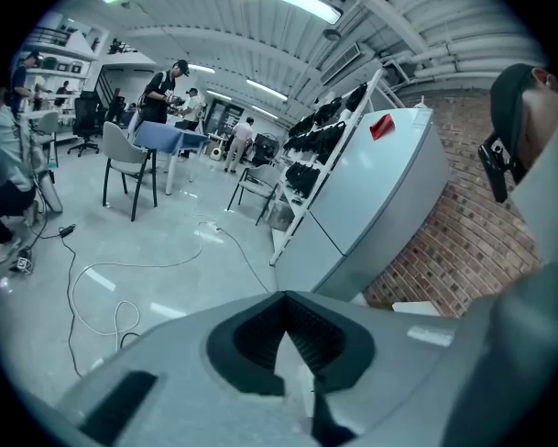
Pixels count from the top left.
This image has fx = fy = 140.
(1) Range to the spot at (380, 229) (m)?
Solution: 0.604 metres.
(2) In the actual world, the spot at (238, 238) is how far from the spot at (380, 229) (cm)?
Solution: Roughly 130.6 centimetres in a straight line.
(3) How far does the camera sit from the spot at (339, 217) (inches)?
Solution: Roughly 29.4 inches.
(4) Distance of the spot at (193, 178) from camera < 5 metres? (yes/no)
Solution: Yes.
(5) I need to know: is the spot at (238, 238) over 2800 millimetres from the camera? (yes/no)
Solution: No.
